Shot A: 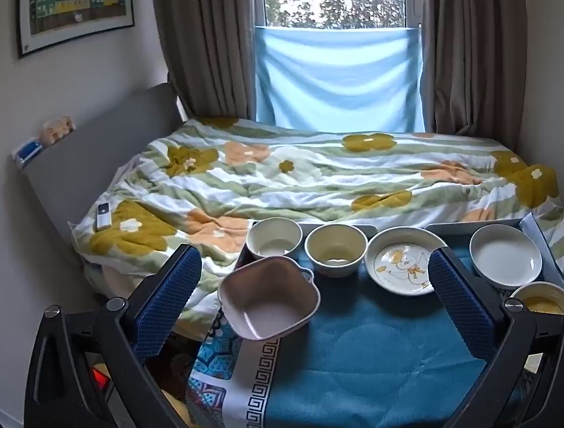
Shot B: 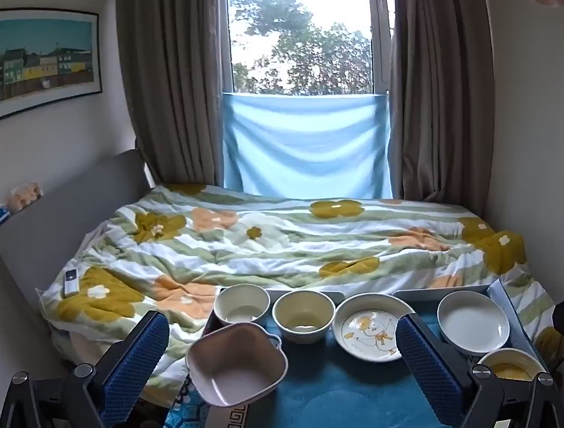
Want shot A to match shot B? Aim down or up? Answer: up
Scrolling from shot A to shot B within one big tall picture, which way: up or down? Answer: up
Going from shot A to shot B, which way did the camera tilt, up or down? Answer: up
